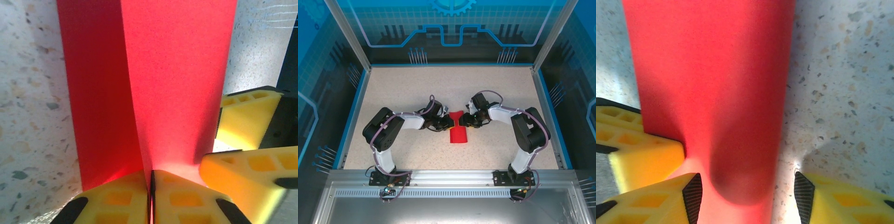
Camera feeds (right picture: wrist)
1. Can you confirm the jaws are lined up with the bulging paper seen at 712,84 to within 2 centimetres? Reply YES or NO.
NO
